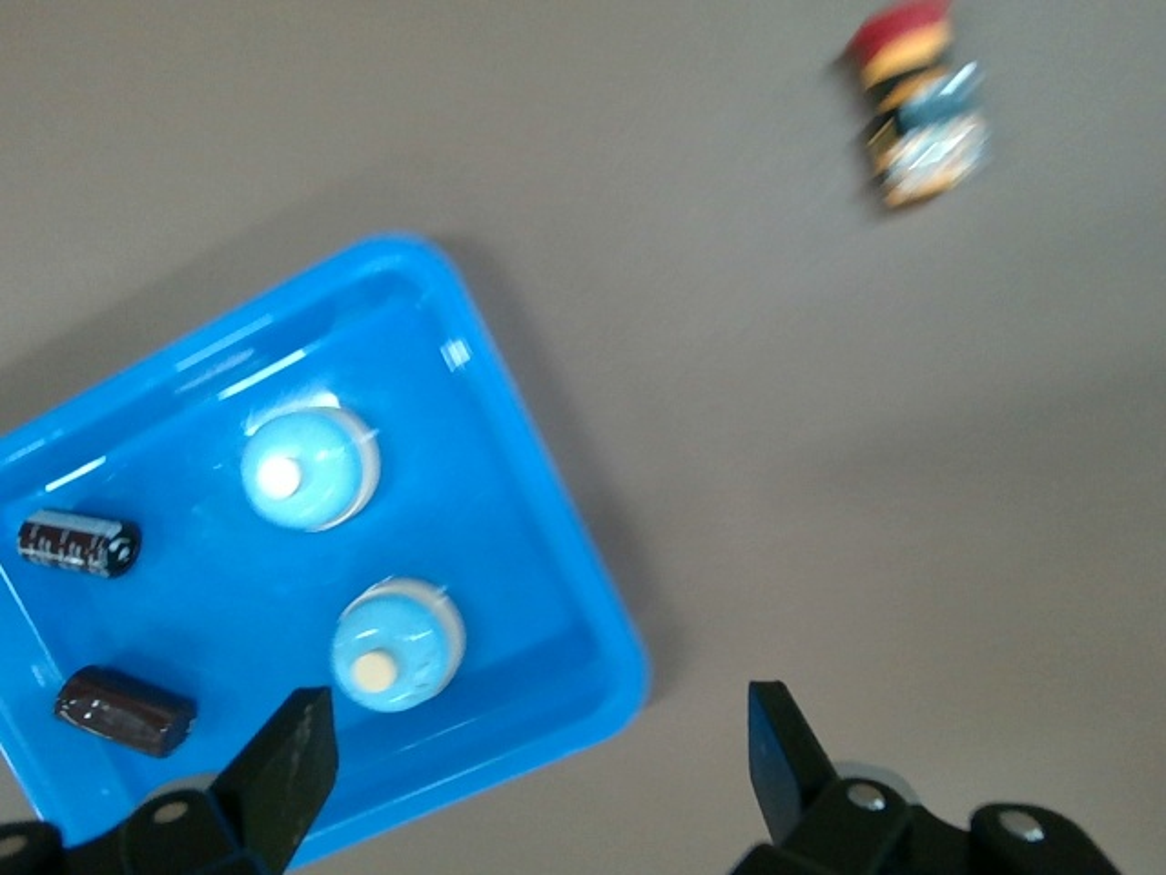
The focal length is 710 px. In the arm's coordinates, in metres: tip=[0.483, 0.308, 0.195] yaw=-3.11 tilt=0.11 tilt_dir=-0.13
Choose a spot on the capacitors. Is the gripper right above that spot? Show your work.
Capacitors: pixel (79, 544)
Spot straight below the gripper: (604, 519)
Offset right in the image: about -0.262 m
Offset up in the image: about -0.009 m
Image right, in the arm's axes = (cos(yaw), sin(yaw)) = (cos(-3.11), sin(-3.11)) = (-1.000, -0.032)
Image up, in the arm's axes = (-sin(yaw), cos(yaw)) = (0.032, -1.000)
Move = offset right * image right + offset up * image up = -0.262 * (-1.000, -0.032) + (-0.009) * (0.032, -1.000) = (0.262, 0.017) m
New position = tip + move = (0.483, 0.308) + (0.262, 0.017) = (0.745, 0.325) m
Length of the move = sqrt(0.262^2 + 0.017^2) = 0.263 m
Lined up (within 0.02 m)? 0.263 >= 0.02, so no
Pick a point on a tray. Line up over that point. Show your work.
Tray: pixel (585, 549)
Spot straight below the gripper: (604, 519)
Offset right in the image: about -0.006 m
Offset up in the image: about -0.008 m
Image right, in the arm's axes = (cos(yaw), sin(yaw)) = (cos(-3.11), sin(-3.11)) = (-1.000, -0.032)
Image up, in the arm's axes = (-sin(yaw), cos(yaw)) = (0.032, -1.000)
Move = offset right * image right + offset up * image up = -0.006 * (-1.000, -0.032) + (-0.008) * (0.032, -1.000) = (0.006, 0.008) m
New position = tip + move = (0.483, 0.308) + (0.006, 0.008) = (0.489, 0.316) m
Length of the move = sqrt(0.006^2 + 0.008^2) = 0.010 m
Lined up to begin with (within 0.02 m)? 0.010 < 0.02, so yes
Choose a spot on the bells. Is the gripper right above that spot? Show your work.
Bells: pixel (310, 469)
Spot straight below the gripper: (604, 519)
Offset right in the image: about -0.134 m
Offset up in the image: about 0.031 m
Image right, in the arm's axes = (cos(yaw), sin(yaw)) = (cos(-3.11), sin(-3.11)) = (-1.000, -0.032)
Image up, in the arm's axes = (-sin(yaw), cos(yaw)) = (0.032, -1.000)
Move = offset right * image right + offset up * image up = -0.134 * (-1.000, -0.032) + 0.031 * (0.032, -1.000) = (0.135, -0.027) m
New position = tip + move = (0.483, 0.308) + (0.135, -0.027) = (0.618, 0.281) m
Length of the move = sqrt(0.135^2 + (-0.027)^2) = 0.138 m
Lined up (within 0.02 m)? 0.138 >= 0.02, so no
